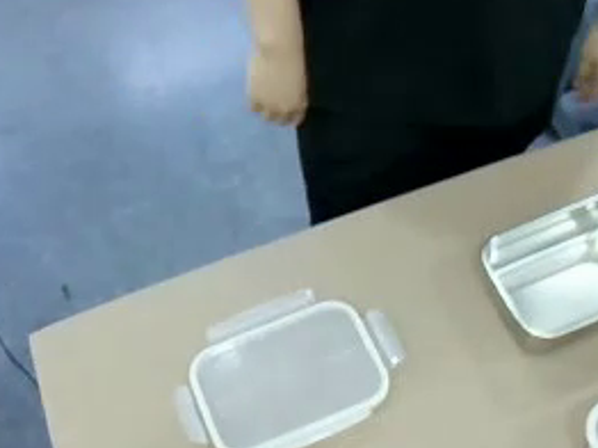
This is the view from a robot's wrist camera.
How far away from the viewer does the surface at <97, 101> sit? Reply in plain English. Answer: Around 2.3 m.
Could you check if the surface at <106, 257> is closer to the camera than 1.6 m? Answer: no
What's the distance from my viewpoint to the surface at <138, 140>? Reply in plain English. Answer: It's about 2.2 m away.
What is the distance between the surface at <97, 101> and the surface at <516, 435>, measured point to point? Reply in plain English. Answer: Straight line: 1.9 m.
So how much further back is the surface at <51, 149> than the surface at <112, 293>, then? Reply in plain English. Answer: Depth difference is 0.3 m.
